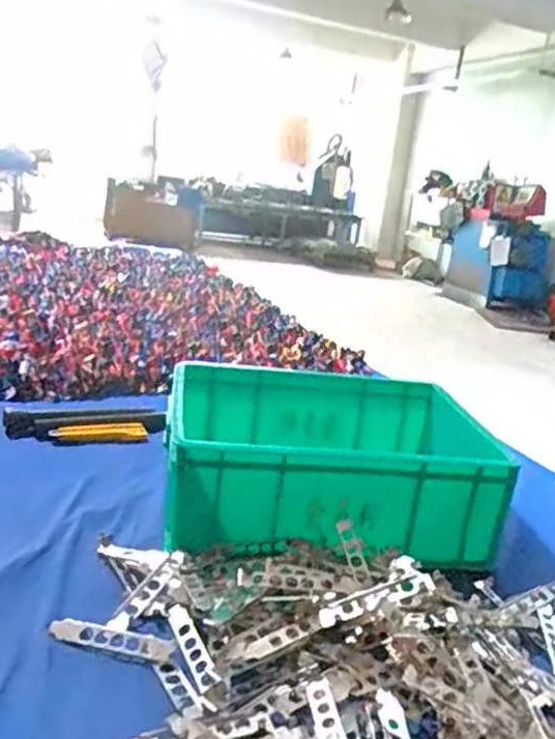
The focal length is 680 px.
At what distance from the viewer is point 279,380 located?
1040mm

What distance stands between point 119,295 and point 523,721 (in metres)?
1.794

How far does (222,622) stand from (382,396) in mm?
494

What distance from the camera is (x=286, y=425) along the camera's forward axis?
3.462 feet

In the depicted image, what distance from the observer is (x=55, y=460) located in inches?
39.48

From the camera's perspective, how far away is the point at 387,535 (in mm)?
810

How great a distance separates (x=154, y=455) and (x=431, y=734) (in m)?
0.601

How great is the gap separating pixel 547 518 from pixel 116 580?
2.043 feet

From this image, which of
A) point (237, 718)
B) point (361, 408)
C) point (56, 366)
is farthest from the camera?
point (56, 366)

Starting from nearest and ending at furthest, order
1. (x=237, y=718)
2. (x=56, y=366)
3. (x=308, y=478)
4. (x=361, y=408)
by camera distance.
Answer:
(x=237, y=718)
(x=308, y=478)
(x=361, y=408)
(x=56, y=366)

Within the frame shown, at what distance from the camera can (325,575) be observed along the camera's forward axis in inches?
27.26

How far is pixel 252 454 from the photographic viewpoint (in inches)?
29.55

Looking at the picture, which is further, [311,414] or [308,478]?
[311,414]

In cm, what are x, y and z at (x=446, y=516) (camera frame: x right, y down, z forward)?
(20.1, 17.5, 81.0)

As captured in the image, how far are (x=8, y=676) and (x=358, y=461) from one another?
0.400m

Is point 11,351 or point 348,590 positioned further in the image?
point 11,351

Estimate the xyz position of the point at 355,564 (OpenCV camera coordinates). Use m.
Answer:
(0.082, 0.204, 0.716)

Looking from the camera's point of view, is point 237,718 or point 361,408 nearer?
point 237,718

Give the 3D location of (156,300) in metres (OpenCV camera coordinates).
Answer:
(-0.363, -0.207, 2.069)

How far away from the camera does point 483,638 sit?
67.1 centimetres

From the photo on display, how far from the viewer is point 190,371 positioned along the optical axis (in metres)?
1.012

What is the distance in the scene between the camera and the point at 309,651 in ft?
2.066

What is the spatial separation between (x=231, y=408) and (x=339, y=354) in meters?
0.722
